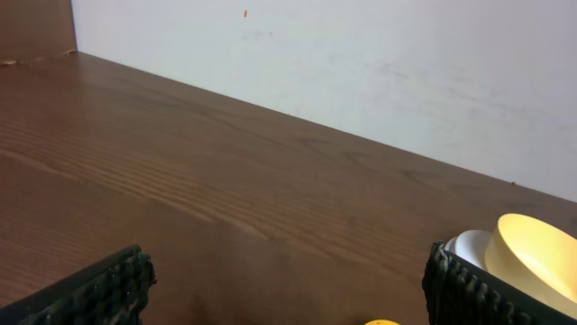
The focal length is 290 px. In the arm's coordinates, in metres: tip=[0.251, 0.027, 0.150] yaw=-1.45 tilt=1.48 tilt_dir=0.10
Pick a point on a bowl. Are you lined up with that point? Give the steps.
Bowl: at (532, 251)
Going straight down, the gripper lands: below the picture
Gap right in the picture ≈ 0.302 m
Gap up in the picture ≈ 0.159 m
Picture right, in the arm's axes = (cos(yaw), sin(yaw)) = (cos(-1.45), sin(-1.45)) = (0.121, -0.993)
Picture up, in the arm's axes = (-sin(yaw), cos(yaw)) = (0.993, 0.121)
Move = gap right × picture right + gap up × picture up = 0.302 × (0.121, -0.993) + 0.159 × (0.993, 0.121) = (0.194, -0.281) m
New position = tip + move = (0.251, 0.027) + (0.194, -0.281) = (0.445, -0.254) m
Length of the move = √(0.194² + (-0.281)²) = 0.341 m
Lined up (within 0.02 m)? 0.341 ≥ 0.02, so no
